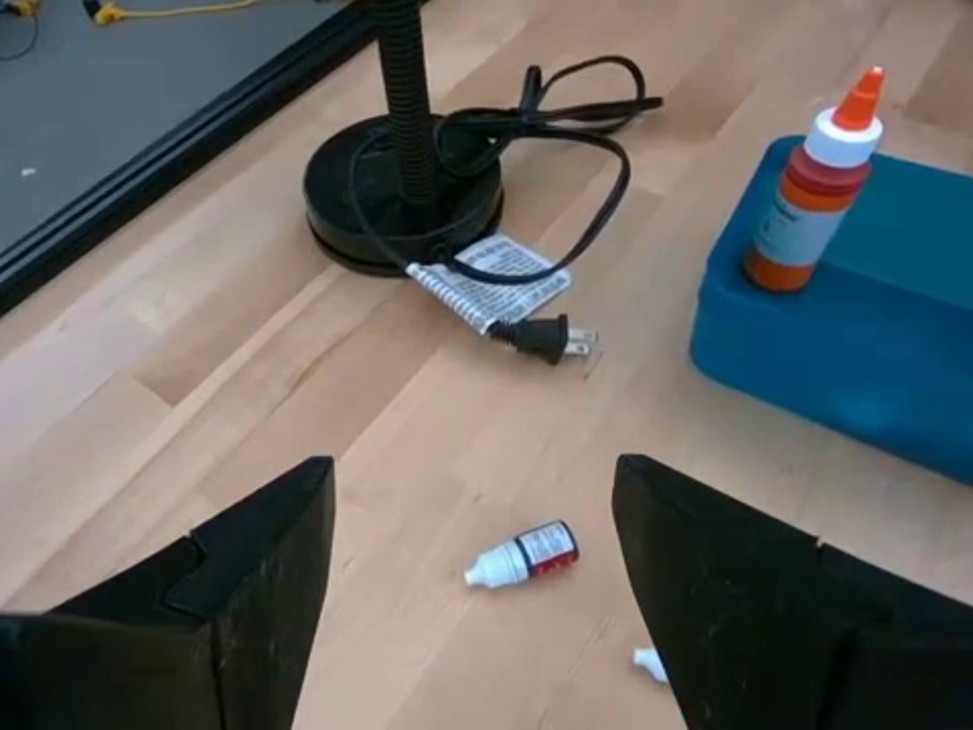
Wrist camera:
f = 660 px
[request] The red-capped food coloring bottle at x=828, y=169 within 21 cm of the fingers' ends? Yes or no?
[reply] no
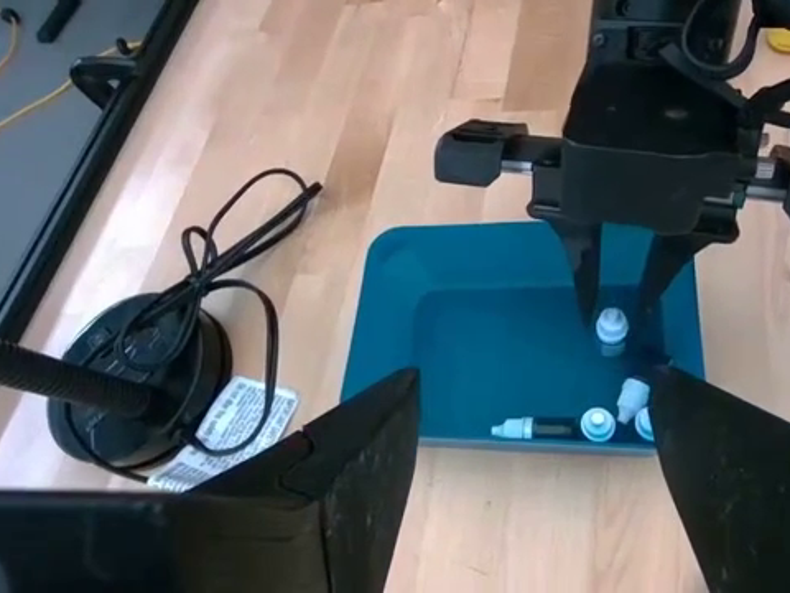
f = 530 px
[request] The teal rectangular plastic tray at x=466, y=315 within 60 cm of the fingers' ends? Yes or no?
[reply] yes
